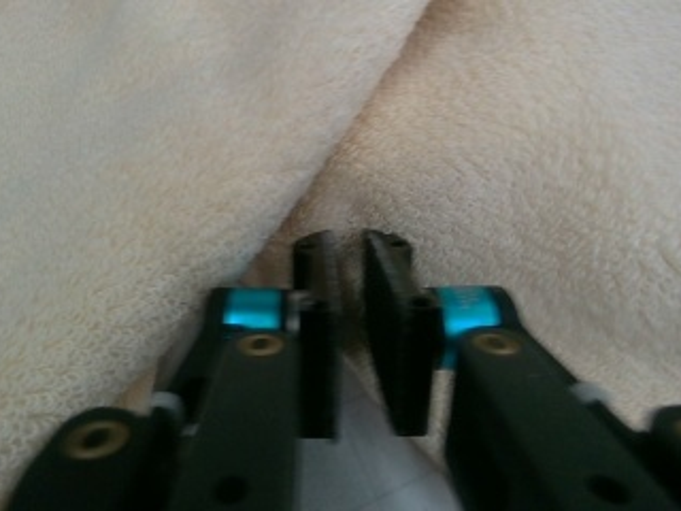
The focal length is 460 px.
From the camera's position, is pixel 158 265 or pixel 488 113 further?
pixel 488 113

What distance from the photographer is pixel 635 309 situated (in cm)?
12.1

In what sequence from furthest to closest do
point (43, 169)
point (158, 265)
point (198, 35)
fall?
point (198, 35)
point (43, 169)
point (158, 265)

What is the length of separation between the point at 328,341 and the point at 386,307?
0.014m

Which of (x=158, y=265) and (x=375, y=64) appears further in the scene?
(x=375, y=64)

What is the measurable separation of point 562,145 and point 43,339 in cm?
15.2

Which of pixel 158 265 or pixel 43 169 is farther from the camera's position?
pixel 43 169

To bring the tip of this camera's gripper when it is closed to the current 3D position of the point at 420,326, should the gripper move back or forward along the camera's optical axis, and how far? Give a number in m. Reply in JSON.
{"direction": "back", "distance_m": 0.033}

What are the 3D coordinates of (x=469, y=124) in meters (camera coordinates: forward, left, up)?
(0.159, -0.043, 0.044)

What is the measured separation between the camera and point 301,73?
0.134 m

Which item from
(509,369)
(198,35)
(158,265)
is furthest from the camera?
(198,35)

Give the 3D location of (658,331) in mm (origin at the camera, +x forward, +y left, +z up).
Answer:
(117, -76, -18)

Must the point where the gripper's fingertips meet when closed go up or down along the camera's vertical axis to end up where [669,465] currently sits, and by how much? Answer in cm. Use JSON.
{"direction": "down", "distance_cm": 1.8}

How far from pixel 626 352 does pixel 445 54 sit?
118 mm

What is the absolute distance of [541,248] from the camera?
133 millimetres

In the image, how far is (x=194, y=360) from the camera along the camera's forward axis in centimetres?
7.0

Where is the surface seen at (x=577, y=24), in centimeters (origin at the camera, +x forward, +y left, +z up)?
(17.8, -8.7, 8.5)

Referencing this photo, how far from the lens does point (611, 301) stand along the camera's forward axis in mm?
123

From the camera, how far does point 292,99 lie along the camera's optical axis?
130 mm

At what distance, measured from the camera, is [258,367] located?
6.4 centimetres

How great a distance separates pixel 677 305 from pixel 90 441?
4.99 inches

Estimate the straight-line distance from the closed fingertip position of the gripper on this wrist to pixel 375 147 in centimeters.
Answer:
6.0

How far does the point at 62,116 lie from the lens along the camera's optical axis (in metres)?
0.150

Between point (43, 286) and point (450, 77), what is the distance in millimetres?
148

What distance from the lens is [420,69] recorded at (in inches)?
6.88

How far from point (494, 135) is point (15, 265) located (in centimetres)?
14.5

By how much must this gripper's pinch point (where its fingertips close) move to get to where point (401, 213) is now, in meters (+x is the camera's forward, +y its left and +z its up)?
(0.029, -0.019, 0.019)
